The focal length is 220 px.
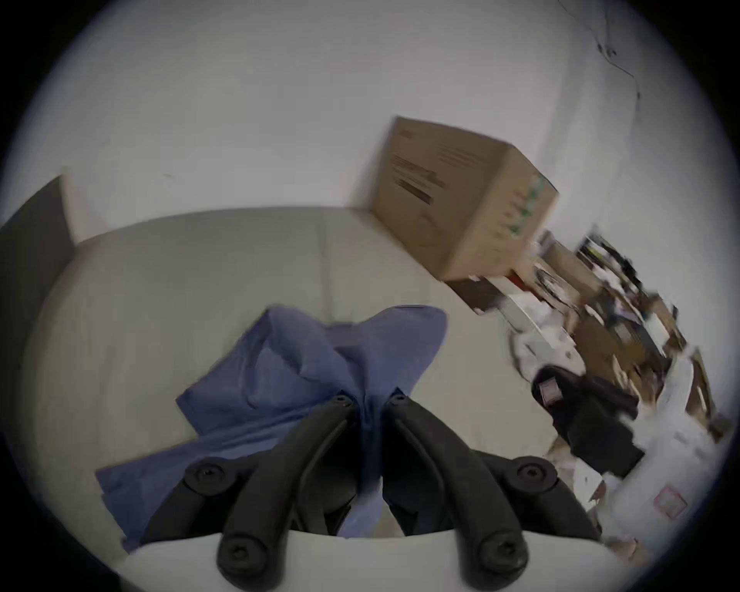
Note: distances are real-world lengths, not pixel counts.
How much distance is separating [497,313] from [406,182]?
57.7 cm

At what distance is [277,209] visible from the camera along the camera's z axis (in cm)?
80.5

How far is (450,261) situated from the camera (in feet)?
2.15

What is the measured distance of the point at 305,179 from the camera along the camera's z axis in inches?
32.04

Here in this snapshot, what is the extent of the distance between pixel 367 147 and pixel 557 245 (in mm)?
1420

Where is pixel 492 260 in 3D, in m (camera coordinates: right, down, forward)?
(0.476, -0.144, 0.766)

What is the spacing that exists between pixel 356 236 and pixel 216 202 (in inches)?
23.47

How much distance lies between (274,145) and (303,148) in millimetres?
120

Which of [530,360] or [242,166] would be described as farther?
[242,166]

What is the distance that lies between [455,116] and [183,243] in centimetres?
129.3

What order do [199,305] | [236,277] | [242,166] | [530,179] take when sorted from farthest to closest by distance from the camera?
[242,166] → [530,179] → [236,277] → [199,305]

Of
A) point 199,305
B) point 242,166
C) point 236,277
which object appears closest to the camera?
point 199,305

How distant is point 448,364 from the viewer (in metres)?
0.45

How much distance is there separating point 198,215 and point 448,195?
892 millimetres

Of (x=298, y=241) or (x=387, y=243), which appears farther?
(x=387, y=243)

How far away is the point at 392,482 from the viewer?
7.8 cm

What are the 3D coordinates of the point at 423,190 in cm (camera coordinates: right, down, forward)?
(18.4, -36.9, 68.6)

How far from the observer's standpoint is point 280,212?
78.4 centimetres

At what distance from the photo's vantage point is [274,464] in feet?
0.17

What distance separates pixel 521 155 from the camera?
444mm

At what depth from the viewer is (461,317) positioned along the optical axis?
587 millimetres

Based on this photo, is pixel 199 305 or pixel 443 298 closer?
pixel 199 305

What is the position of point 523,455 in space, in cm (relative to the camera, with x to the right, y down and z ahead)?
(32.1, 33.1, 30.3)
